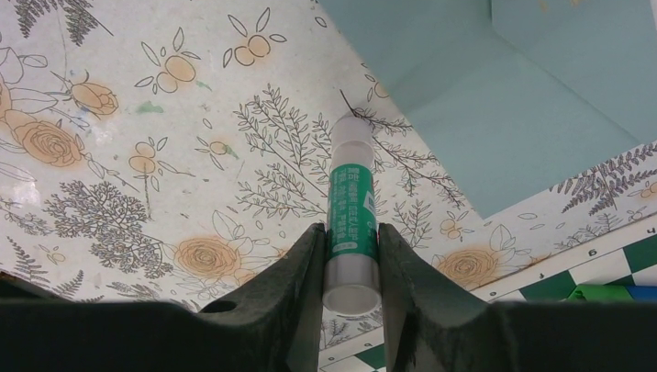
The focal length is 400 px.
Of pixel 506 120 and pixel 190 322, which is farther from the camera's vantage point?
pixel 506 120

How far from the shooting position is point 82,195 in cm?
22.5

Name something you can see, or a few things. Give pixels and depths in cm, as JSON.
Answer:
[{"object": "single green-and-white glue stick", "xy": [350, 191], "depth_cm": 15.5}]

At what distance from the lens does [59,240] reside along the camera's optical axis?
0.248m

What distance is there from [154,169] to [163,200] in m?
0.022

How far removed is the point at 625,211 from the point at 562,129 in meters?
0.089

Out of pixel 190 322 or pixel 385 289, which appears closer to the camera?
pixel 190 322

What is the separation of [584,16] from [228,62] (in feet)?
0.503

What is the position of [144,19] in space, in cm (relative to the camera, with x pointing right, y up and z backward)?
(-7.4, 6.7, -16.3)

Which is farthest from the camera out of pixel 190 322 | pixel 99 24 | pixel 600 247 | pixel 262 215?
pixel 600 247

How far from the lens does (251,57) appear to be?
0.173 metres

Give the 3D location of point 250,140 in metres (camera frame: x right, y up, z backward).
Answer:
(-0.039, 0.023, -0.201)

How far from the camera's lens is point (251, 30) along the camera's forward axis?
166 millimetres

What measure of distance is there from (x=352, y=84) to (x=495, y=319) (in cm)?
15.8

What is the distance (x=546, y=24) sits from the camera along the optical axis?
0.530 feet

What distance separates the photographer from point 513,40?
166mm

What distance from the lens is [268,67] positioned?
176 millimetres

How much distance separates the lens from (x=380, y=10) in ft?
0.522
